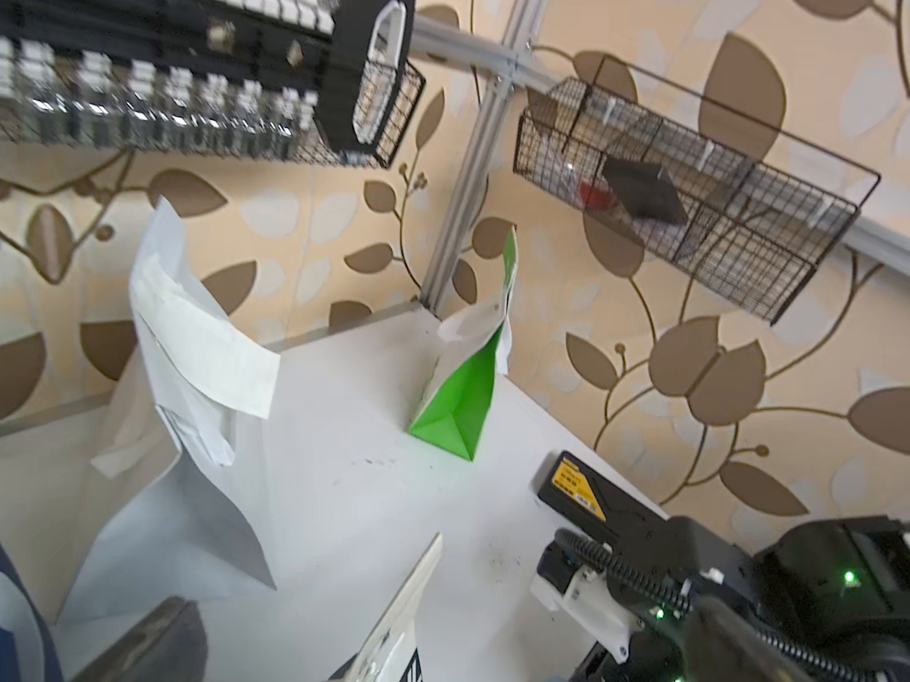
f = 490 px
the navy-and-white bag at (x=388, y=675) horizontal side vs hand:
left
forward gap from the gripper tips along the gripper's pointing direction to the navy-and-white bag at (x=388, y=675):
8.6 cm
